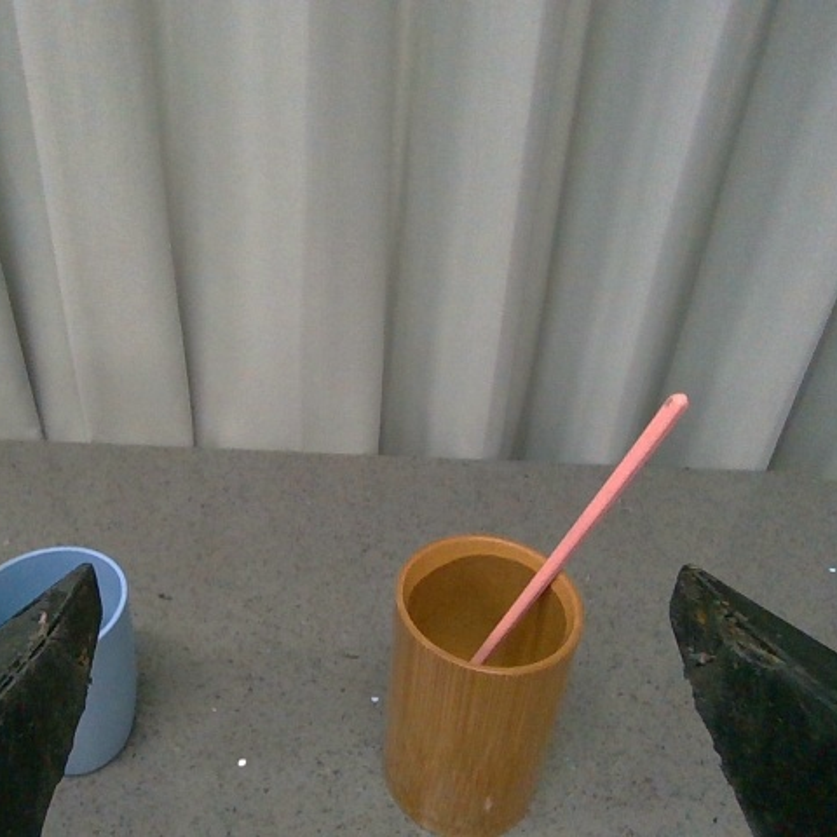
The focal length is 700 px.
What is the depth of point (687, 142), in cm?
49.0
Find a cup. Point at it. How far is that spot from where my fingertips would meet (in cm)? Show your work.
Where the fingertips would meet: pixel (370, 583), depth ≈ 10.0 cm
Cup: pixel (468, 728), depth ≈ 29.7 cm
Ahead = object depth − fingertip depth = 29.7 − 10.0 = 19.7 cm
Right of the fingertips ≈ 5.7 cm
Down from the fingertips ≈ 10.7 cm
Total distance = √(ahead² + right² + down²) = √(19.7² + 5.7² + 10.7²) = 23.1 cm
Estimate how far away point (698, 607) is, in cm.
9.3
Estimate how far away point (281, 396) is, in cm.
61.3
